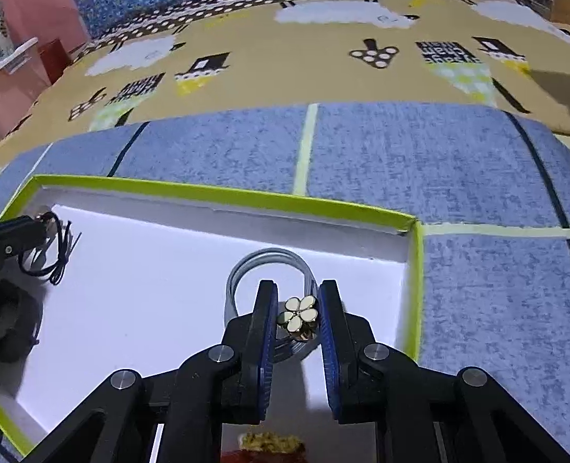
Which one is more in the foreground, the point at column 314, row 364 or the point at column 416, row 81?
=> the point at column 314, row 364
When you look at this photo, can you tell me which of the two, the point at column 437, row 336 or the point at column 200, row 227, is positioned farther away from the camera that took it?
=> the point at column 200, row 227
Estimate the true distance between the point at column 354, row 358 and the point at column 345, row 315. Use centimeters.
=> roughly 2.0 cm
